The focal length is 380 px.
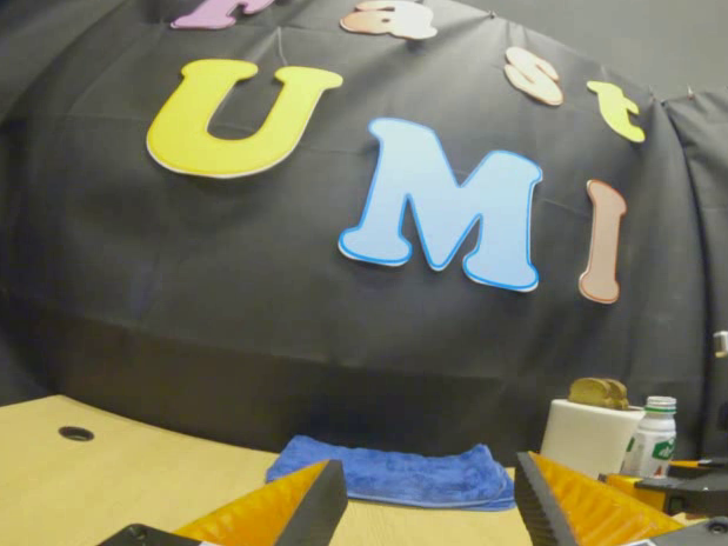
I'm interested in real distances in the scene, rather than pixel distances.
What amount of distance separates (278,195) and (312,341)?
0.282 meters

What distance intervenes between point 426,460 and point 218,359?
15.08 inches

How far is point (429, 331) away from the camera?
61.2cm

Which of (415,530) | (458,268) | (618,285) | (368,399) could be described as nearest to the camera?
(415,530)

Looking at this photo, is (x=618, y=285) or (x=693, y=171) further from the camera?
(x=693, y=171)

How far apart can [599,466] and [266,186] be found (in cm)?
76.5

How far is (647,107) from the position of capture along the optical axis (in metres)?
0.889

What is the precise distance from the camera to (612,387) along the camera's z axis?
505 millimetres

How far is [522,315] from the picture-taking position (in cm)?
64.8

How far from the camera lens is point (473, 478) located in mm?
453

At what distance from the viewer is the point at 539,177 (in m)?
0.718

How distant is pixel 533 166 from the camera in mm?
723

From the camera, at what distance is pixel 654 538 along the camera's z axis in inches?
1.83

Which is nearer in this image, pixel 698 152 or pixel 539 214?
pixel 539 214

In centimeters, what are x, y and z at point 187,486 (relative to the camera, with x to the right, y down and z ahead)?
(-23.7, 29.2, 36.4)

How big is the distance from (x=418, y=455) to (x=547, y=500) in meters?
0.538

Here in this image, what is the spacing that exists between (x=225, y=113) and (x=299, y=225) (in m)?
0.315

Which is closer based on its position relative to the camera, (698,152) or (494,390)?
(494,390)

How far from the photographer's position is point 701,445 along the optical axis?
56.9 centimetres

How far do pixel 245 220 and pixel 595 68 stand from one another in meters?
1.176

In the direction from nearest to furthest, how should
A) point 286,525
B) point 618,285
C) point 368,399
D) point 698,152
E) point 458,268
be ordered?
1. point 286,525
2. point 368,399
3. point 458,268
4. point 618,285
5. point 698,152

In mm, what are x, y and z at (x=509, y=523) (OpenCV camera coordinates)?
(175, 366, 356)

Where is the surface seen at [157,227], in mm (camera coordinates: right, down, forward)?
(-360, -93, 578)
